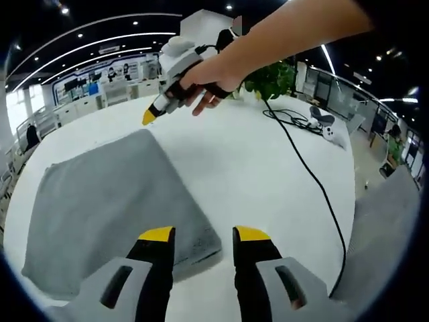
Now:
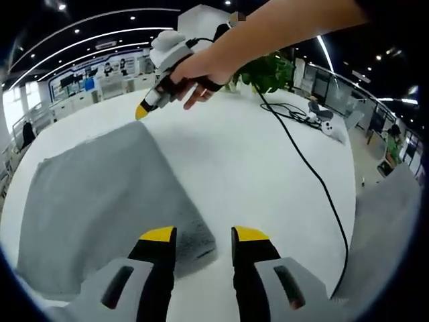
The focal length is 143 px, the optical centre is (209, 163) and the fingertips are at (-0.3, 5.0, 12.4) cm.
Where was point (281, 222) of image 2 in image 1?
[283, 225]
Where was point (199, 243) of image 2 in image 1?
[205, 245]
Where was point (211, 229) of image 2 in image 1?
[217, 232]
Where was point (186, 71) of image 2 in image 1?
[195, 77]
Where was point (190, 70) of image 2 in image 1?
[200, 76]
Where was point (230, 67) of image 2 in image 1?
[238, 74]
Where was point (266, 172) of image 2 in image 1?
[269, 179]
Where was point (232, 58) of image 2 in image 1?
[240, 65]
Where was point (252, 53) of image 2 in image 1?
[260, 61]
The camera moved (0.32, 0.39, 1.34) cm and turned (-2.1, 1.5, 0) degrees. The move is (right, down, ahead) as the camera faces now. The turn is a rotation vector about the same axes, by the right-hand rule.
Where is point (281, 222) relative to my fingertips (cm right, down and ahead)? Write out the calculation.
Same point in image 1: (283, 225)
Lens distortion: too large to triangulate
Depth ≈ 15.8 cm
Right of the camera ≈ 9.4 cm
Down from the camera ≈ 7.6 cm
Offset = (right, down, depth) - fingertips = (9.4, 7.6, 15.8) - (-0.3, 5.0, 12.4) = (9.7, 2.6, 3.4) cm
Between the fingers? no
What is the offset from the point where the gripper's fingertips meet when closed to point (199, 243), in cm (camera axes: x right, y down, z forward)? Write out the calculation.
Same point in image 1: (205, 245)
Lens distortion: too large to triangulate
Depth ≈ 13.6 cm
Right of the camera ≈ -1.1 cm
Down from the camera ≈ 8.5 cm
Offset = (right, down, depth) - fingertips = (-1.1, 8.5, 13.6) - (-0.3, 5.0, 12.4) = (-0.8, 3.5, 1.2) cm
Between the fingers? no
